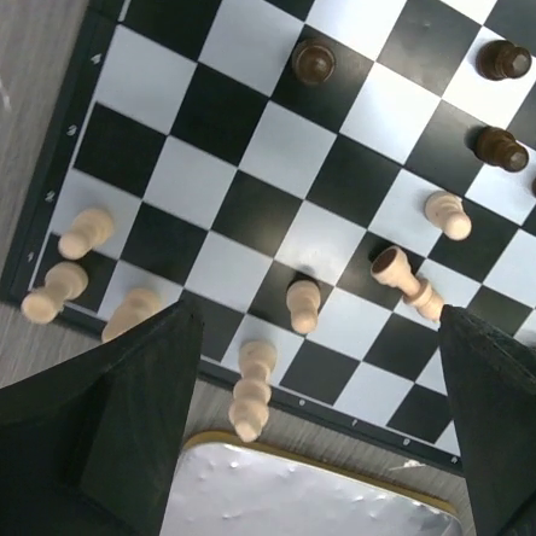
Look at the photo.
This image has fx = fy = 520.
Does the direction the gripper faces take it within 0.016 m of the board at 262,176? no
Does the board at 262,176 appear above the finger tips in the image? yes
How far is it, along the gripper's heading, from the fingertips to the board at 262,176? 87 mm
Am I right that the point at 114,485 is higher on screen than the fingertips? no
